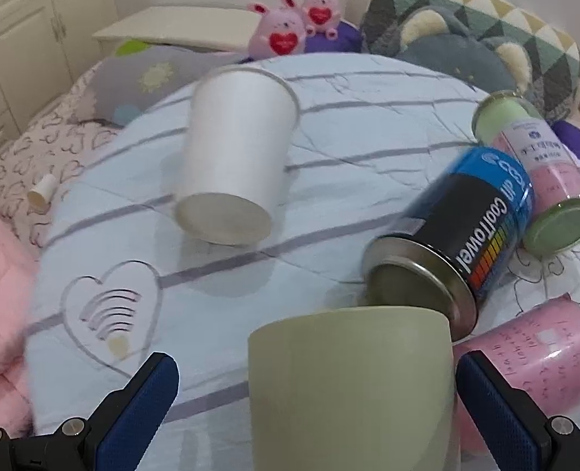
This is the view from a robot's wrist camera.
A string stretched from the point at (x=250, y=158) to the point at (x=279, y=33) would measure fifty-two centimetres.
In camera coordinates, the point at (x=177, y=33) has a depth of ninety-eight centimetres.
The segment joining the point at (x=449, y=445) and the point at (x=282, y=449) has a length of five centimetres.
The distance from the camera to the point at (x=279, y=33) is fifty-five centimetres.
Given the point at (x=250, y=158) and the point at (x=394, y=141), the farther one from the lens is the point at (x=394, y=141).
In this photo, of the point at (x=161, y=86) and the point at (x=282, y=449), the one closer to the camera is the point at (x=282, y=449).
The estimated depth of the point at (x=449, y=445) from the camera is eight centimetres.
